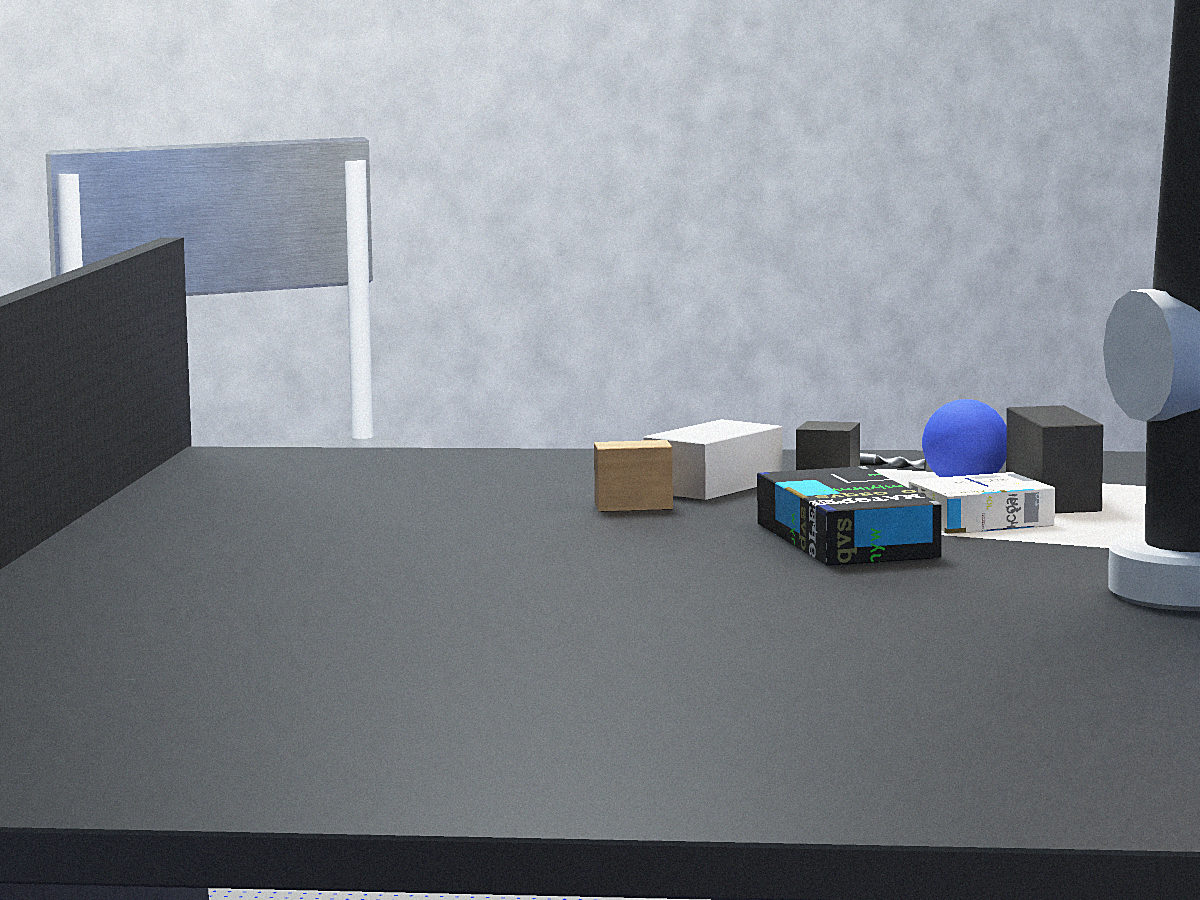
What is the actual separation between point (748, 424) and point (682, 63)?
263.9cm

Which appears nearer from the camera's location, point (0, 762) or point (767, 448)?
point (0, 762)

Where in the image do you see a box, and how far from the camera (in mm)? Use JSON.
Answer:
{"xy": [849, 515], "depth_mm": 2075}

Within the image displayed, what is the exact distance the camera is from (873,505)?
2086 mm

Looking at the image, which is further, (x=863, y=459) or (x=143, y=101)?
(x=143, y=101)

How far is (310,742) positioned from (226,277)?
7.082 ft

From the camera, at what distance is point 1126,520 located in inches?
87.60

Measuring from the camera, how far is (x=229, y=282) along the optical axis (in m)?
3.74

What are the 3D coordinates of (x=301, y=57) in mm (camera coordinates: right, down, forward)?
(-474, -623, 4674)

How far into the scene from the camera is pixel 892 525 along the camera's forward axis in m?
2.08

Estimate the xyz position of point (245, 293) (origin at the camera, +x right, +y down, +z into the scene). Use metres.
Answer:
(-0.564, -0.249, 4.689)

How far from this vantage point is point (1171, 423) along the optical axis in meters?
1.93

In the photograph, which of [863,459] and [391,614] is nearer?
[391,614]

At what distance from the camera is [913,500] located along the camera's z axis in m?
2.10

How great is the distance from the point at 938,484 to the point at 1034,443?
9.6 cm

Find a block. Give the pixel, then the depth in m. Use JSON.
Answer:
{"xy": [633, 475], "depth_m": 2.290}

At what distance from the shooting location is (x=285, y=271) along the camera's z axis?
3767 millimetres

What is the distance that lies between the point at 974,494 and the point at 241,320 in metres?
2.66

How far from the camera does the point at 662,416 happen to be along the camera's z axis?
5.06 meters
